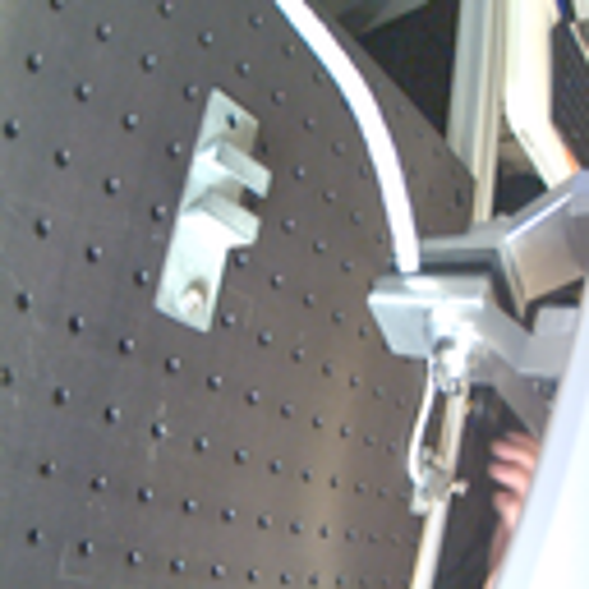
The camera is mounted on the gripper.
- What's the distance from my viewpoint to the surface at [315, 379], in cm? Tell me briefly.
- From the viewpoint of this photo, the surface at [315, 379] is 28.9 cm away.
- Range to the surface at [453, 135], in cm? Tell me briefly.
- The distance from the camera to the surface at [453, 135] is 43.7 cm.
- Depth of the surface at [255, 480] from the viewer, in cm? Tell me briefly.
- From the lens, the surface at [255, 480] is about 26.3 cm away.
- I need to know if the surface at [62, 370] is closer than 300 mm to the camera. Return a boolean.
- true
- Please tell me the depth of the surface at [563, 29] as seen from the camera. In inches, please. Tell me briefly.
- Looking through the camera, the surface at [563, 29] is about 20.4 in away.
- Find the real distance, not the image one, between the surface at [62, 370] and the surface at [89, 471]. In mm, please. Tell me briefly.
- The distance from the surface at [62, 370] to the surface at [89, 471] is 38 mm.
